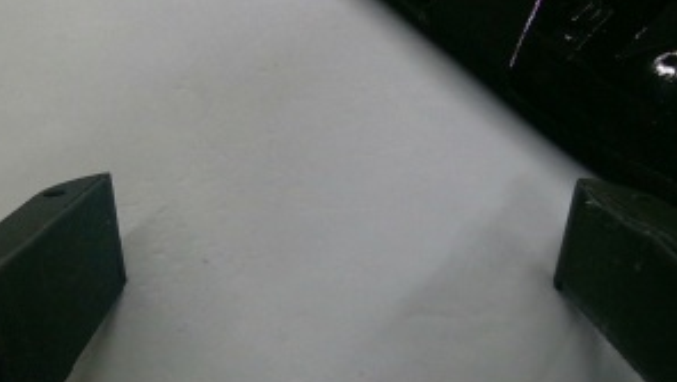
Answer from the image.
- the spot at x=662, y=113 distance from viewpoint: 5 in
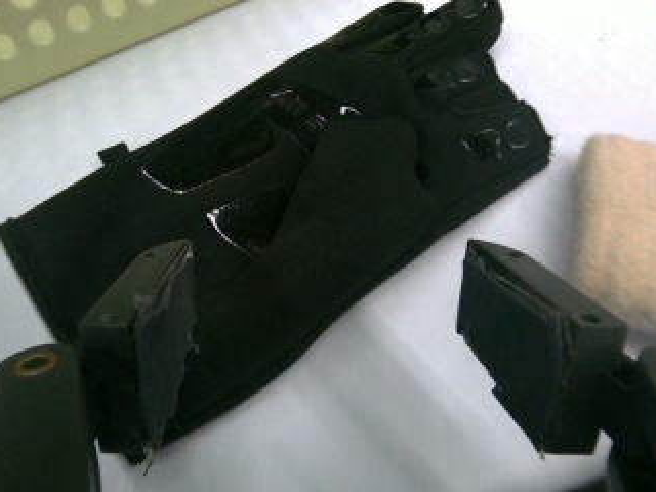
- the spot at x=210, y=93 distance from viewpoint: 7 in
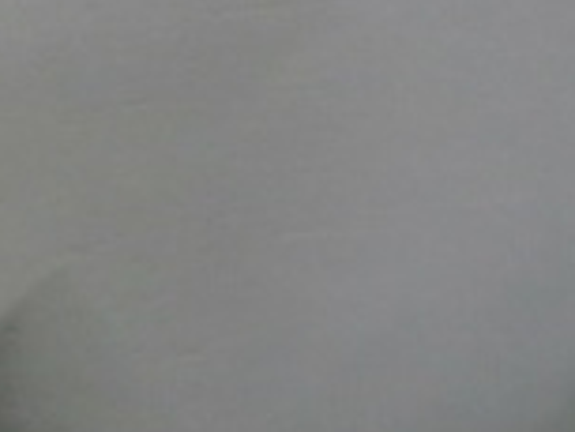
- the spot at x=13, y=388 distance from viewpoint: 4 in
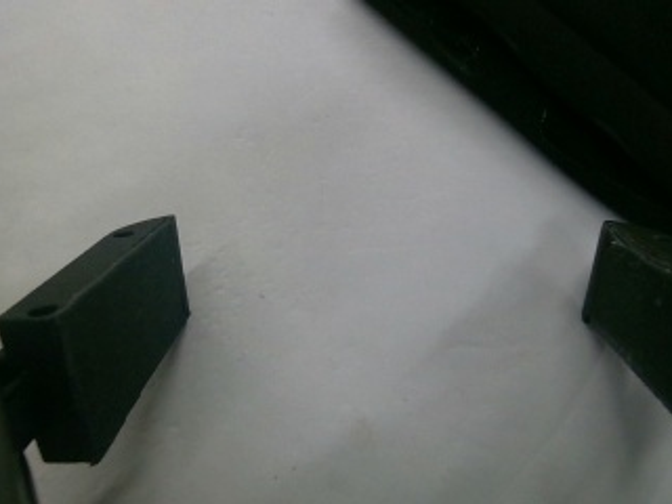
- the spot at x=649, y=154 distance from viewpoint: 4 in
